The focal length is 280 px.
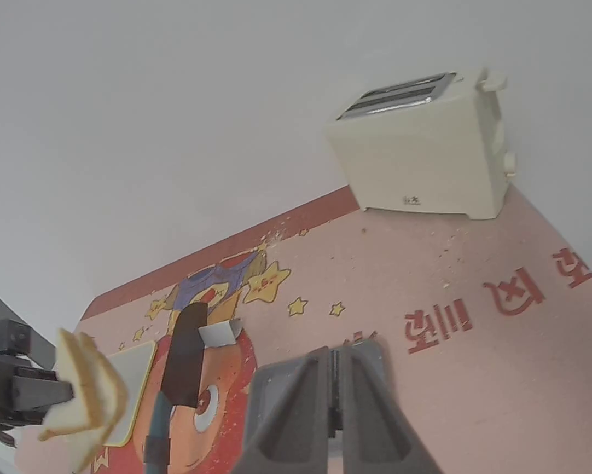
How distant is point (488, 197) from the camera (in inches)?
11.37

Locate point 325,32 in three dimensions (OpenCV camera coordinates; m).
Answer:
(0.039, -0.325, 0.381)

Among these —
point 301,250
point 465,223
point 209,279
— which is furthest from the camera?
point 209,279

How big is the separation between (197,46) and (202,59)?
0.02m

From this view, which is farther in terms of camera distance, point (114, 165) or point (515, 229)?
point (114, 165)

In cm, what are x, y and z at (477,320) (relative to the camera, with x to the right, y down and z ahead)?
(17.4, 8.6, 23.9)

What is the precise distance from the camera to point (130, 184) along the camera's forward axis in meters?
0.61

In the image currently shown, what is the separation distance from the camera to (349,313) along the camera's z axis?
0.34 metres

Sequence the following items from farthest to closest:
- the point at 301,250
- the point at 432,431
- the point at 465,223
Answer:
1. the point at 301,250
2. the point at 465,223
3. the point at 432,431

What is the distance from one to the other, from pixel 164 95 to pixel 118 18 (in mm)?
173

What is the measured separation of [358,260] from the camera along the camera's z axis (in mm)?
392

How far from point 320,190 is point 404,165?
0.810 feet

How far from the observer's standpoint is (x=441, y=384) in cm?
22.0

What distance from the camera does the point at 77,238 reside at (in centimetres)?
74.9

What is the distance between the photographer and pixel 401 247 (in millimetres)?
364

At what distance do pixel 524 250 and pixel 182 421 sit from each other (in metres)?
0.48

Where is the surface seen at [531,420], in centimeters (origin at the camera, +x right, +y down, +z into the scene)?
(17.4, 15.0, 15.4)

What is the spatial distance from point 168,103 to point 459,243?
543 mm

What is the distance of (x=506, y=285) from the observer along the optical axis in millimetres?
241

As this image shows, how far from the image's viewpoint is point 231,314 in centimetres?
45.7

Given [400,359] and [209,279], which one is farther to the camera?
[209,279]

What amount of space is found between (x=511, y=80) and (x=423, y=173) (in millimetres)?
302

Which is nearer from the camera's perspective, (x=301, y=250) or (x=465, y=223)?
(x=465, y=223)
